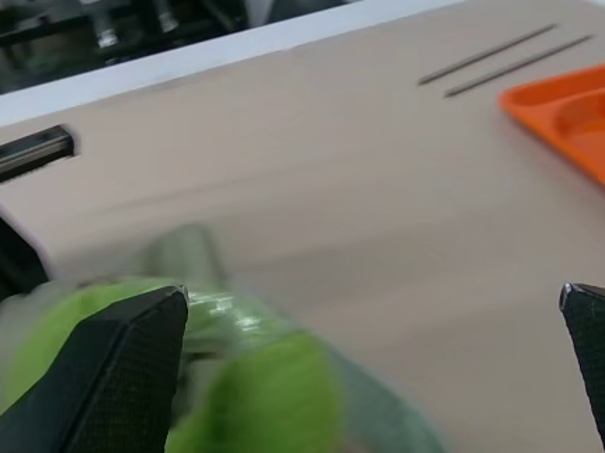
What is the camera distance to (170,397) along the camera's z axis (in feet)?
0.29

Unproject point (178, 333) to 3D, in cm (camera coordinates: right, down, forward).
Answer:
(-2.1, 1.8, 9.3)

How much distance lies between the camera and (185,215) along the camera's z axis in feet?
1.43

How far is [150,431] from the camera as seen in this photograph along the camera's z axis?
0.08 meters

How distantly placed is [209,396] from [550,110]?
443mm

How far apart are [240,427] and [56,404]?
4.0 cm

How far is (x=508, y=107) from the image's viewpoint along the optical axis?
0.47 m

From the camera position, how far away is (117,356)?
70mm

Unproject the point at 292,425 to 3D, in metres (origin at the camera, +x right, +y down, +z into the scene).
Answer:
(-0.002, 0.038, 0.103)

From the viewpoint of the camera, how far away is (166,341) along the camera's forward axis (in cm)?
8.9

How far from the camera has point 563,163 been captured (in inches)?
16.25

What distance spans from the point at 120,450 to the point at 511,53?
0.61 m

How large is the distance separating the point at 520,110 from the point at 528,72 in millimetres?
109

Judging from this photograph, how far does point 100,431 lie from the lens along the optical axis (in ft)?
0.21

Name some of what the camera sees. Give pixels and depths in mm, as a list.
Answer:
- keychain [237, 422]: 96 mm
